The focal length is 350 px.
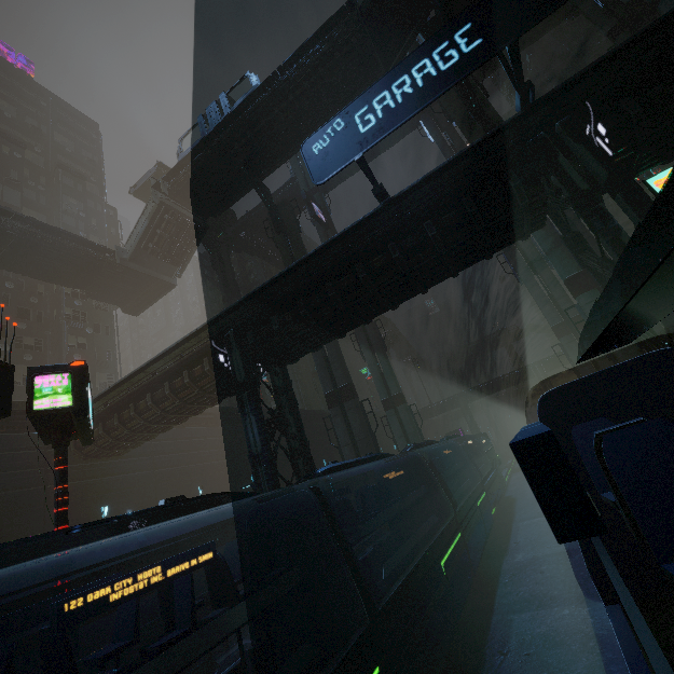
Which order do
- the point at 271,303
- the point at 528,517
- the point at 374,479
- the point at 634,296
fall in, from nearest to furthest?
1. the point at 634,296
2. the point at 271,303
3. the point at 374,479
4. the point at 528,517

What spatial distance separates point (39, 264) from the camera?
86.1 feet

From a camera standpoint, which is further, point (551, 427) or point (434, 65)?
point (434, 65)

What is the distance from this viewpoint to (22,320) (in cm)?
3062

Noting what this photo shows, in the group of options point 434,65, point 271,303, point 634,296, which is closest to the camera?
point 634,296

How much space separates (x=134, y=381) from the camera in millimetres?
17039

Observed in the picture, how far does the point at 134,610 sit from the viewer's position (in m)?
5.05

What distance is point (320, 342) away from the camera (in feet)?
48.8

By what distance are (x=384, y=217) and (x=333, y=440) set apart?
3640 cm

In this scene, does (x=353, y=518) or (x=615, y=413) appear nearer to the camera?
(x=615, y=413)

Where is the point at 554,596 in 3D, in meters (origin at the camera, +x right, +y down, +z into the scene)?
(7.46, 8.89, 11.88)

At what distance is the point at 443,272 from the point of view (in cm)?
1279

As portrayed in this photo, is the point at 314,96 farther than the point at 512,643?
Yes

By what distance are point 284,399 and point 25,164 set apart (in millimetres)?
44077

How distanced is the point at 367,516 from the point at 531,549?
12465 millimetres

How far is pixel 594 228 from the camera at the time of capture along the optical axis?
942 cm

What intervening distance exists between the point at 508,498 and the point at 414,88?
31909 millimetres

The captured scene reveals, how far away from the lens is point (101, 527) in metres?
4.60

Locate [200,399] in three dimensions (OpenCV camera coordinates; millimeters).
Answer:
(-6580, 2991, 16566)

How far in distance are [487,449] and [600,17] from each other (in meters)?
38.4

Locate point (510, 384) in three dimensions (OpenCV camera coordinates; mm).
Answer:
(29424, 8007, 58634)

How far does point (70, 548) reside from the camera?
4211 millimetres

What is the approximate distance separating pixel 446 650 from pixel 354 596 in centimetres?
470
